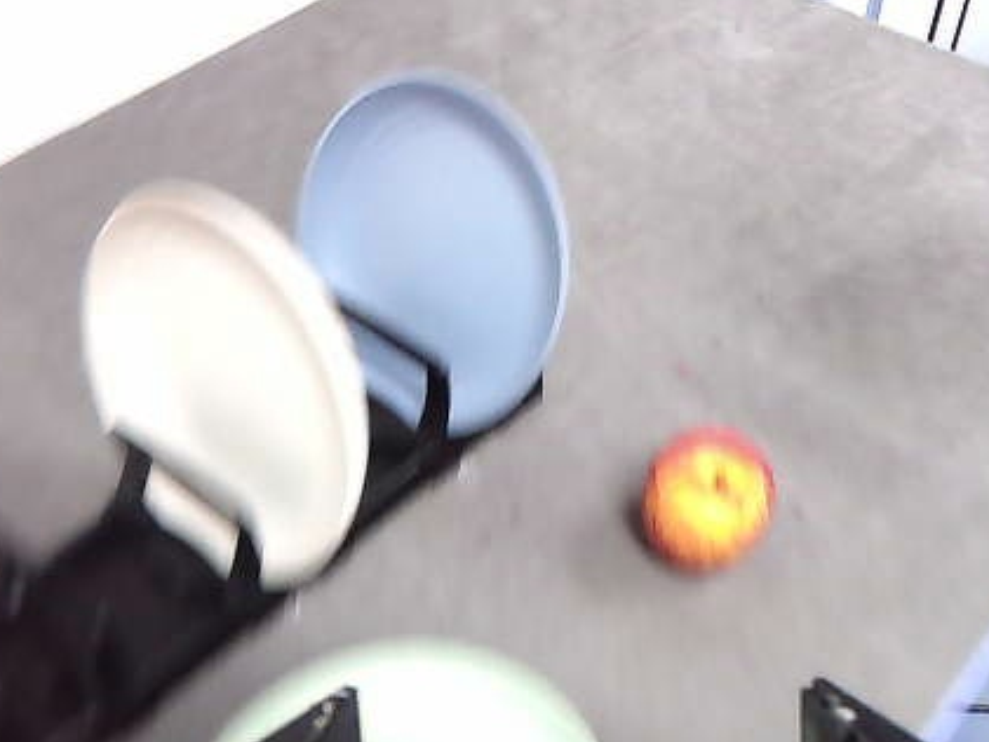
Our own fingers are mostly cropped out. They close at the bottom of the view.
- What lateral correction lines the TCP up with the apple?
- Something like 67 mm to the right.
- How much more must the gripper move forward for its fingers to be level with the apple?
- 410 mm.
